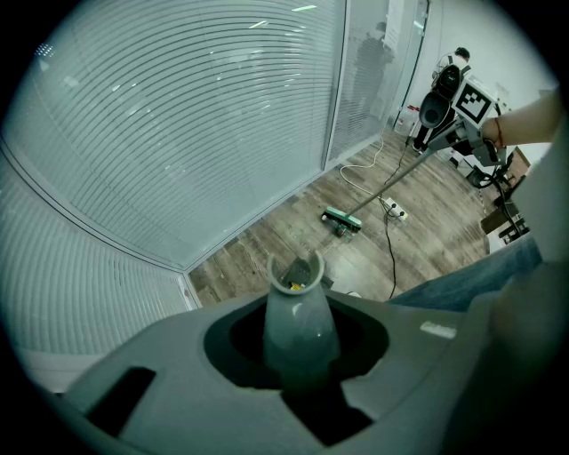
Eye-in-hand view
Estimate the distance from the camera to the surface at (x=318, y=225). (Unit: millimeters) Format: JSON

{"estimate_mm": 822}

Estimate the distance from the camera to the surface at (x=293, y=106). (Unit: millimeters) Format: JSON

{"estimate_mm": 483}

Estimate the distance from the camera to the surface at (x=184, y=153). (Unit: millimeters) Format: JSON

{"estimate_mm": 349}

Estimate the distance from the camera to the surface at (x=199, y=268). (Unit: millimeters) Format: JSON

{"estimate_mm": 714}

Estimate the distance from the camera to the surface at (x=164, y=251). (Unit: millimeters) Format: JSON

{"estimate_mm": 518}

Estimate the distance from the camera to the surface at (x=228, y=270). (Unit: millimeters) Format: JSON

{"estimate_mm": 708}

